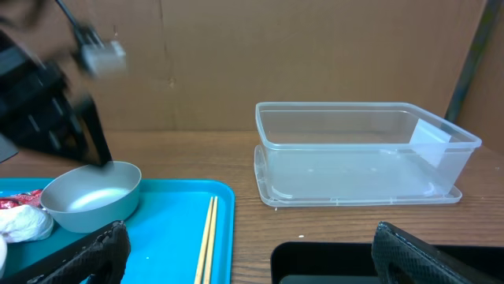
How far must I translate sideways so my jaws align with the bowl seen at (90,197)?
(a) left by 9.6 in (b) right by 9.6 in
(a) left by 9.6 in
